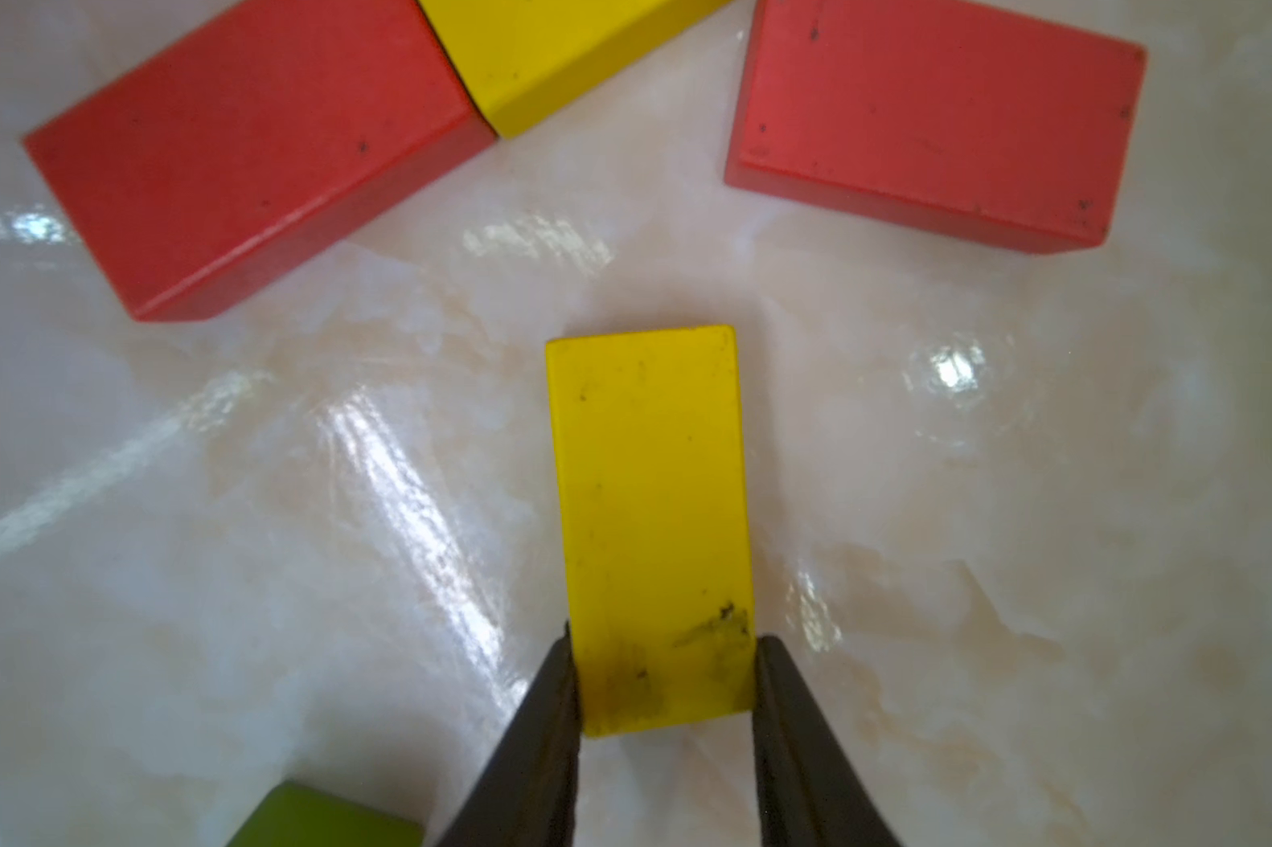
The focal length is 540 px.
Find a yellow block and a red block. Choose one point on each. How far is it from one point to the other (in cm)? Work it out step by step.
Yellow block: pixel (643, 391), depth ≈ 8.3 cm
Red block: pixel (300, 113), depth ≈ 8.2 cm
Difference across the image ≈ 6.5 cm
Depth difference = 8.3 − 8.2 = 0.1 cm
Straight-line distance = √(difference across the image² + depth difference²) = √(6.5² + 0.1²) = 6.5 cm
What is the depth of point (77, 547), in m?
0.099
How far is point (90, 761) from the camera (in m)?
0.102
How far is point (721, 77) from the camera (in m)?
0.098
